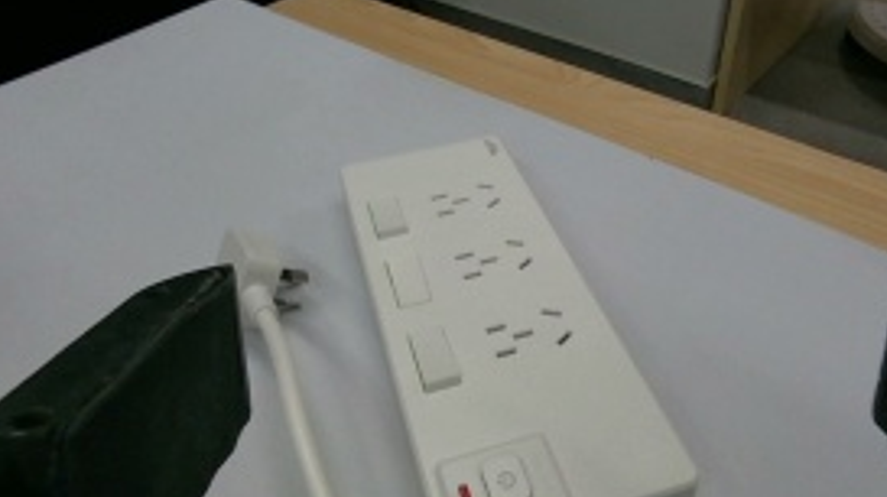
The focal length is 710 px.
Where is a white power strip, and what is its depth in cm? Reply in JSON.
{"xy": [550, 459], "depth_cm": 23.1}
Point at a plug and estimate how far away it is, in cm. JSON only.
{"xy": [264, 277], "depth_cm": 29.4}
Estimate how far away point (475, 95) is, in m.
0.46
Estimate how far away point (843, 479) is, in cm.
24.9
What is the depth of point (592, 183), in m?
0.38
